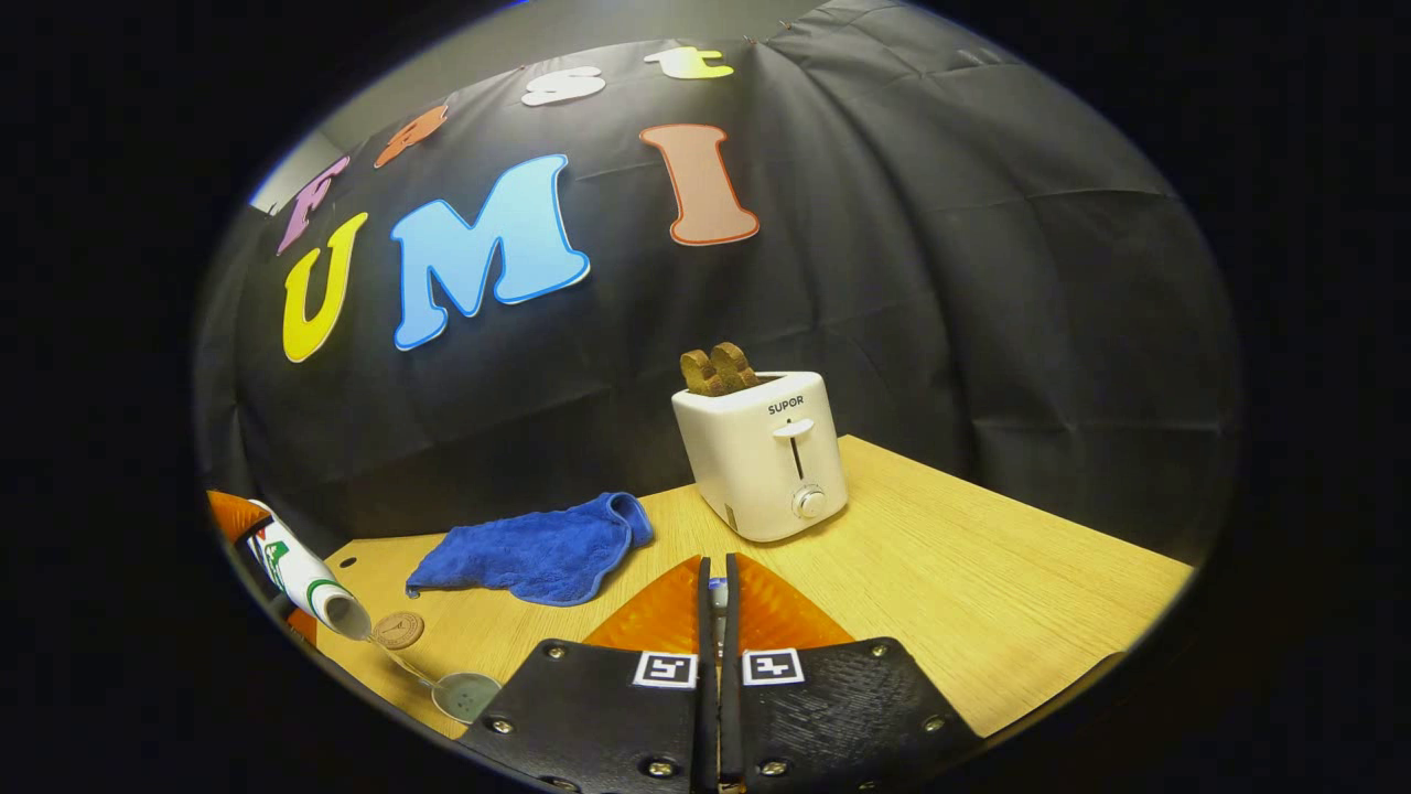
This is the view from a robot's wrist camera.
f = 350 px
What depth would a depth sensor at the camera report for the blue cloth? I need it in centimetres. 33cm
